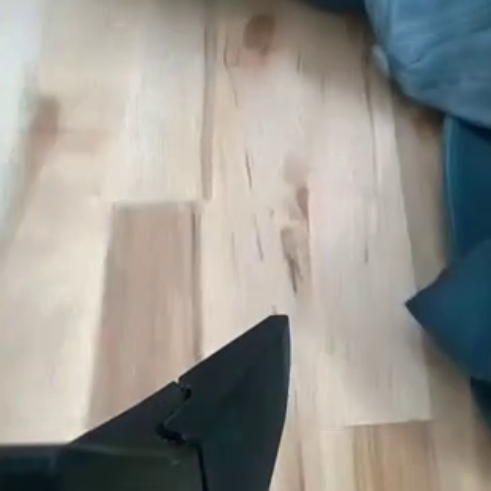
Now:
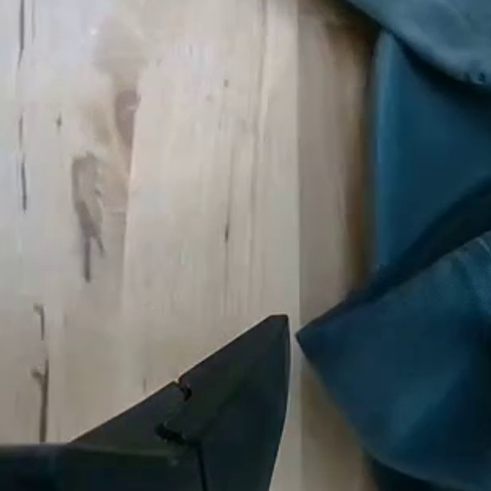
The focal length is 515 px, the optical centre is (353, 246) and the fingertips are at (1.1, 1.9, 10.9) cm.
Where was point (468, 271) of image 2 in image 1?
out of view
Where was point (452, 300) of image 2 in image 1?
[486, 271]
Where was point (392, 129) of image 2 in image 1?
[460, 177]
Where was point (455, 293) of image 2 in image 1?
[487, 267]
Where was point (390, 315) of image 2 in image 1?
[452, 287]
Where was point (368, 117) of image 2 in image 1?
[443, 172]
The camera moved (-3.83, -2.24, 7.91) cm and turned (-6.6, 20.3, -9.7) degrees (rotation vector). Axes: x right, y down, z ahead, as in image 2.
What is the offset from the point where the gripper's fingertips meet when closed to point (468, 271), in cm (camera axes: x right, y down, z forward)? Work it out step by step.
In image 1: out of view, so can't triangulate
Depth by eye: about 10.6 cm
Right of the camera = (x - centre x) * depth / focal length = (468 - 353) * 10.6 / 515 = 2.4 cm
Down from the camera = (y - centre y) * depth / focal length = (271 - 246) * 10.6 / 515 = 0.5 cm
From the fingertips = (right, down, depth) - fingertips = (2.4, 0.5, 10.6) - (1.1, 1.9, 10.9) = (1.3, -1.4, -0.3) cm
Would closing now pinch that exact spot? maybe
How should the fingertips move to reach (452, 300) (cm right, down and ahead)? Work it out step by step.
In image 1: (486, 271)
Lens distortion: small
With the camera's turn undone = (486, 271) rotated by (6.6, -20.3, 9.7) degrees = (300, 218)
Disparity in x = 300 - 452 = -152 px
Pixels from centre = 300 - 353 = -53 px
Depth = (focal length * move right - pixels from centre * move ahead) / disparity = (515 * (-3.83) - (-53) * 7.91) / (-152) = (-1972.45 - (-419.23)) / (-152) = -1553.22 / (-152) = 10.2 cm
Right of the camera = (x - centre x) * depth / focal length = (452 - 353) * 10.2 / 515 = 2.0 cm
Down from the camera = (y - centre y) * depth / focal length = (300 - 246) * 10.2 / 515 = 1.1 cm
From the fingertips = (right, down, depth) - fingertips = (2.0, 1.1, 10.2) - (1.1, 1.9, 10.9) = (0.9, -0.8, -0.7) cm
Would closing now pinch that exact spot? yes
